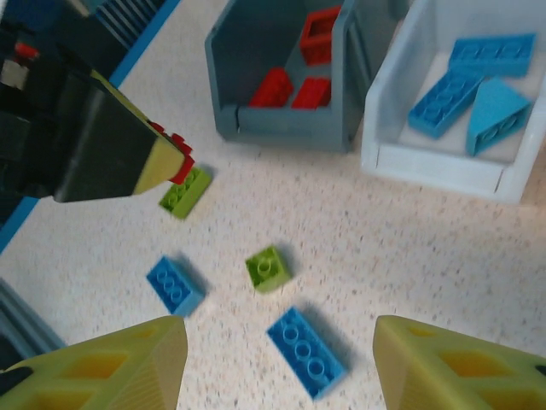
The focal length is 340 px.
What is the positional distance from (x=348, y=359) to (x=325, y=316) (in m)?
0.04

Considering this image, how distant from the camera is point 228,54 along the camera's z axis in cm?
35.4

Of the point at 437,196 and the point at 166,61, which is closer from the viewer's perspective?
the point at 437,196

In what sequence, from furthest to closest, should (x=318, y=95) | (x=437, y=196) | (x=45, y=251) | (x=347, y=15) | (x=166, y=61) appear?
(x=166, y=61)
(x=45, y=251)
(x=318, y=95)
(x=437, y=196)
(x=347, y=15)

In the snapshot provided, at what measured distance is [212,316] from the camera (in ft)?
1.07

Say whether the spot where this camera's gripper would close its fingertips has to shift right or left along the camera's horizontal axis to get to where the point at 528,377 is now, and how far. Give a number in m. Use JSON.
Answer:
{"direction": "right", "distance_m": 0.044}

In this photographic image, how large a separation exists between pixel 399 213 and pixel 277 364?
0.17 meters

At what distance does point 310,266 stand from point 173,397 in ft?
0.76

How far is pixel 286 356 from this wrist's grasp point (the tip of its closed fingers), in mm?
184

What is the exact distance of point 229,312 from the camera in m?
0.32

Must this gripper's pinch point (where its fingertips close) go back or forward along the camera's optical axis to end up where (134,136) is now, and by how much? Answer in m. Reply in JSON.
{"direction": "forward", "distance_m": 0.073}

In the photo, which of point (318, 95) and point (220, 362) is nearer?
point (220, 362)

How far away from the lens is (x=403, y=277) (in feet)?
0.88

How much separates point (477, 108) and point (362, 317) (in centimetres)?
19.3

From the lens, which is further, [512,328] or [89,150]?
[512,328]

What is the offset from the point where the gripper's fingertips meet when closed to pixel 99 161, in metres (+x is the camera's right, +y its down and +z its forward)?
(-0.087, -0.057, 0.069)

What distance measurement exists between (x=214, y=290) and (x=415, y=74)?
11.32 inches

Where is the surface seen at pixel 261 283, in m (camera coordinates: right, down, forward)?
(-0.011, 0.065, 0.292)

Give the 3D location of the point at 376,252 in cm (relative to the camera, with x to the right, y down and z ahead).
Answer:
(8.8, 3.8, 28.8)

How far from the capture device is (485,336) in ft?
0.75

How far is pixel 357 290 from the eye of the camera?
280 millimetres

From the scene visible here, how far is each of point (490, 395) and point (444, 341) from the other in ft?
0.05

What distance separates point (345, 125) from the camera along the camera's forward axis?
29.3 centimetres

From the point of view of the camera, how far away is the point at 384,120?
0.930 ft

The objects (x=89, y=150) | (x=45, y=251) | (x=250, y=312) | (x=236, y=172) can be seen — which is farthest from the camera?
(x=45, y=251)

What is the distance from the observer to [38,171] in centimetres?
15.6

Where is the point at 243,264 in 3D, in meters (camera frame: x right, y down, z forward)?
(-0.031, 0.056, 0.338)
